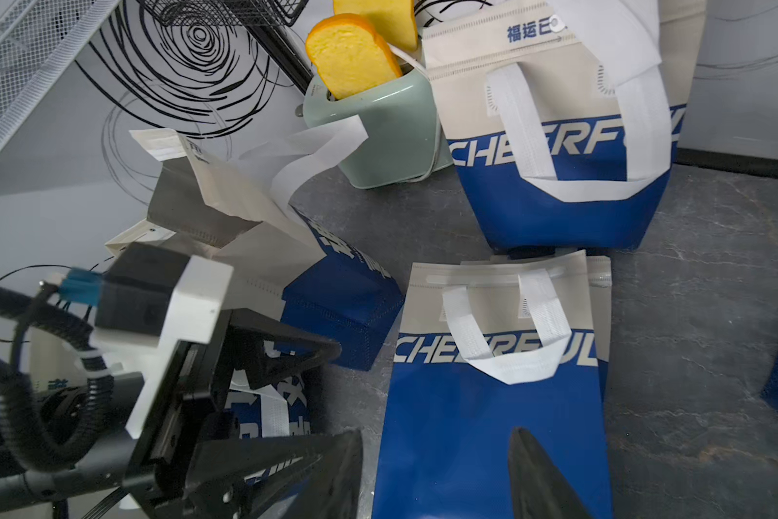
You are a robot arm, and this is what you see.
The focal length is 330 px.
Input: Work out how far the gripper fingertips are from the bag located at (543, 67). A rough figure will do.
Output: 23 centimetres
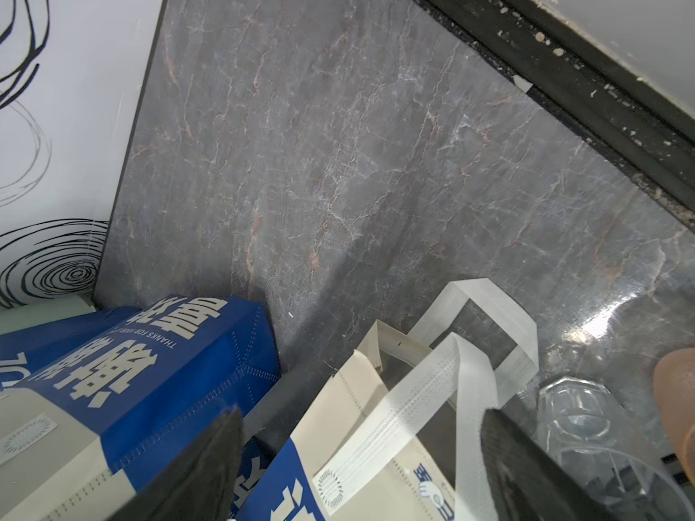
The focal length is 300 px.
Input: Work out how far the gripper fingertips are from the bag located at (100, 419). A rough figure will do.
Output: 28 centimetres
